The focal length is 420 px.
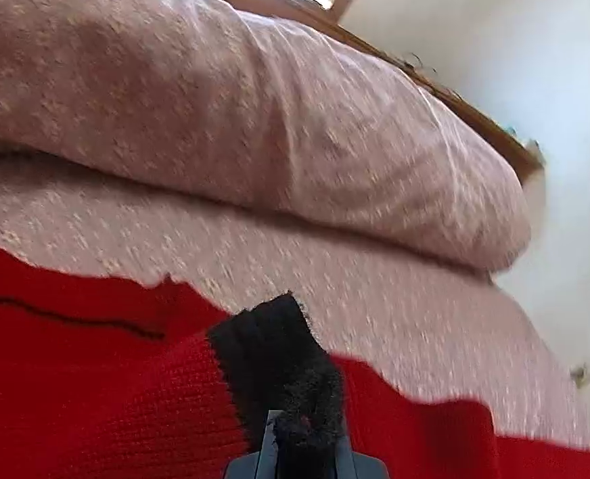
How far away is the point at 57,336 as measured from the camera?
0.174 m

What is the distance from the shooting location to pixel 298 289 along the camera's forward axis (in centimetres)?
32.0

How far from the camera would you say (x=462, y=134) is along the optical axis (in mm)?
660

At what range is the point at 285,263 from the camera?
0.342 m

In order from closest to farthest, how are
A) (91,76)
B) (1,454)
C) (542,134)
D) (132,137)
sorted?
(1,454)
(91,76)
(132,137)
(542,134)

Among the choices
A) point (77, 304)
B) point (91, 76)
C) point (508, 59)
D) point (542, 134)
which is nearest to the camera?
point (77, 304)

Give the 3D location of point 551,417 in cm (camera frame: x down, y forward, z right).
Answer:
(18.3, 36.0, 28.3)

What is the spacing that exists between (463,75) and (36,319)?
8.485ft

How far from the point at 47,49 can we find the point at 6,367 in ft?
0.650

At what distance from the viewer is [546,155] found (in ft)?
5.379

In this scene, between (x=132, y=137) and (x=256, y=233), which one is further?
(x=256, y=233)

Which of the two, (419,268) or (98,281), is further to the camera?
(419,268)

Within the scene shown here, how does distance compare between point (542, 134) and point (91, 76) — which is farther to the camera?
point (542, 134)

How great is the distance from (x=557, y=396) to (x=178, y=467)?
0.484 meters

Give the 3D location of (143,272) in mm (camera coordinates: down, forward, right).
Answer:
(19, 251, -96)

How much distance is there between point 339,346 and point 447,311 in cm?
19.9

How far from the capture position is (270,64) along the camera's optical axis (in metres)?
0.322

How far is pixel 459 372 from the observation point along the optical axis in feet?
1.123

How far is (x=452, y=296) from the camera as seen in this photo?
1.590 feet

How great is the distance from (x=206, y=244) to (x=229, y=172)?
0.067 meters

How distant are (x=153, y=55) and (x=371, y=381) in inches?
10.46

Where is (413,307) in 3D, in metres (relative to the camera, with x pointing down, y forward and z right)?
(0.065, 0.397, 0.118)

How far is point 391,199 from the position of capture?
43.5 centimetres
